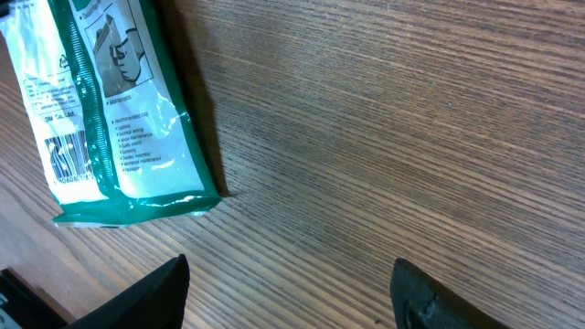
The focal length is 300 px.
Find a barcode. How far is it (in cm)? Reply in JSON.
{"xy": [68, 145], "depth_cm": 18.8}
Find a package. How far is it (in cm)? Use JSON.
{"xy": [126, 173], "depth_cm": 17.4}
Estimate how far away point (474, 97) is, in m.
0.10
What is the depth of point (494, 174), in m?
0.10
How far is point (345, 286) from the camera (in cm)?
14.3
